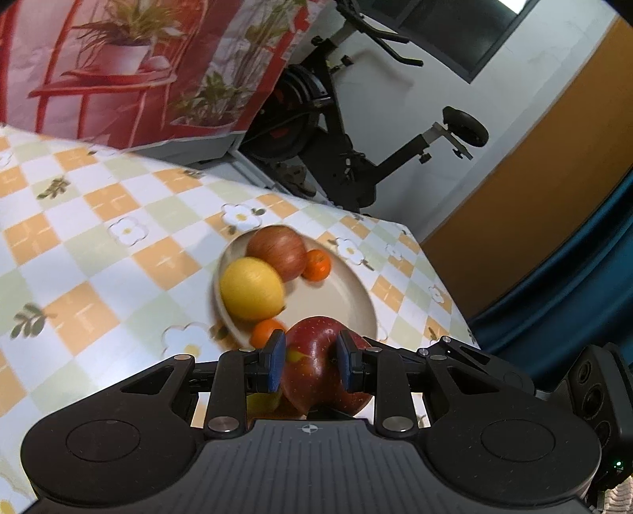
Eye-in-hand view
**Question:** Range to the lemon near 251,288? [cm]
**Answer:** 25.2 cm

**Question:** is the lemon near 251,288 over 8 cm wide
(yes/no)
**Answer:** no

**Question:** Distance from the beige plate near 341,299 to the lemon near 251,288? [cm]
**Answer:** 15.2 cm

